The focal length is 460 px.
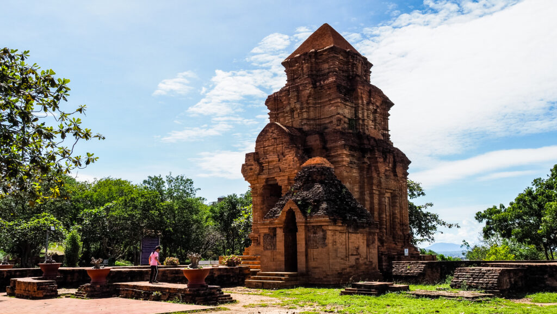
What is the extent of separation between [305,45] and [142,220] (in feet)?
68.0

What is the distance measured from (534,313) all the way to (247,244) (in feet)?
108

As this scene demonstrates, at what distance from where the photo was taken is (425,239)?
127 ft

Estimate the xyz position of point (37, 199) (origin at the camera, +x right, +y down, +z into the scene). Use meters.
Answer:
(-5.21, 0.92, 10.05)

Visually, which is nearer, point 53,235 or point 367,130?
point 367,130

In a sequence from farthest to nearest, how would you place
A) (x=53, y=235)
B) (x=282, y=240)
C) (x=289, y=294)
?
(x=53, y=235) > (x=282, y=240) > (x=289, y=294)

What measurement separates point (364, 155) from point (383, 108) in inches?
188

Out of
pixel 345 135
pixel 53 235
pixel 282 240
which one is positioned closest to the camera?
pixel 282 240

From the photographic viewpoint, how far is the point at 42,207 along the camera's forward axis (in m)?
37.5

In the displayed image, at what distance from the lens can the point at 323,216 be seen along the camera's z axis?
17875 millimetres

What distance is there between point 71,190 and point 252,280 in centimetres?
853

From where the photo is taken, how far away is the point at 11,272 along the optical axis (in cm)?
1788

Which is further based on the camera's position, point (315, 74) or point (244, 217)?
point (244, 217)

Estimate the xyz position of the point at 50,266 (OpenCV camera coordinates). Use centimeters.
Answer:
(-798, 384, 1623)

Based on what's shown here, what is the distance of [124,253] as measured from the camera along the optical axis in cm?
4128

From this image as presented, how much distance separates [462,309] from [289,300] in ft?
16.7

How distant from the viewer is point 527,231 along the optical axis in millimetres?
32406

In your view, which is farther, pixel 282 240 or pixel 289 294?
pixel 282 240

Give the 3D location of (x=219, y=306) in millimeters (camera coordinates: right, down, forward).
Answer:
(-1611, 4067, 12672)

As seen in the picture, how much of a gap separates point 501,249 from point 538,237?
2.54 metres

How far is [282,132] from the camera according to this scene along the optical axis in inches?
956

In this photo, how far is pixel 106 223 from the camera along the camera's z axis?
123 ft

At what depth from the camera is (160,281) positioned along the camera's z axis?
718 inches
